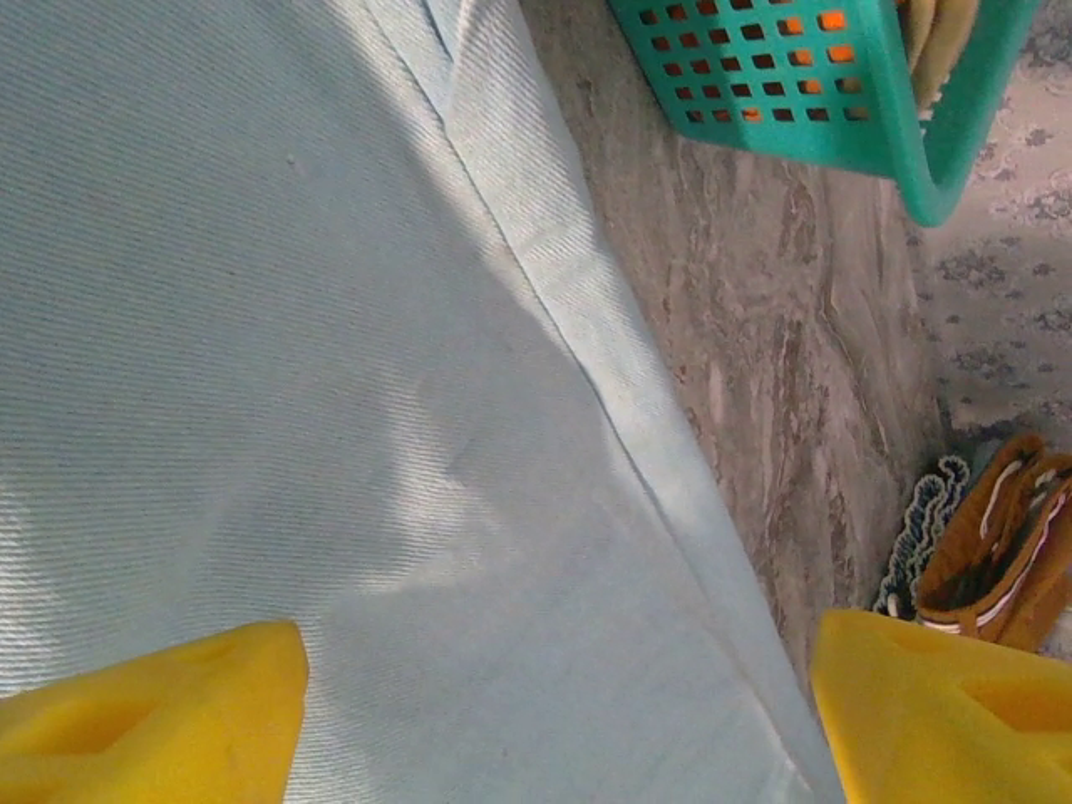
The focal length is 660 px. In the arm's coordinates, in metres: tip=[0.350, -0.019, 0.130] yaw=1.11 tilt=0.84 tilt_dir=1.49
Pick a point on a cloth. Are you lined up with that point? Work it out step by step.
Cloth: pixel (302, 335)
Where the gripper would land if lowered vertically: (293, 513)
Offset right in the image ≈ 0.005 m
Offset up in the image ≈ 0.040 m
Image right, in the arm's axes = (cos(yaw), sin(yaw)) = (cos(1.11), sin(1.11)) = (0.445, 0.896)
Image up, in the arm's axes = (-sin(yaw), cos(yaw)) = (-0.896, 0.445)
Move = offset right * image right + offset up * image up = 0.005 * (0.445, 0.896) + 0.040 * (-0.896, 0.445) = (-0.034, 0.022) m
Goal = tip + move = (0.350, -0.019) + (-0.034, 0.022) = (0.316, 0.003) m
Distance to move = sqrt((-0.034)^2 + 0.022^2) = 0.040 m
Lined up (within 0.02 m)? 0.040 >= 0.02, so no
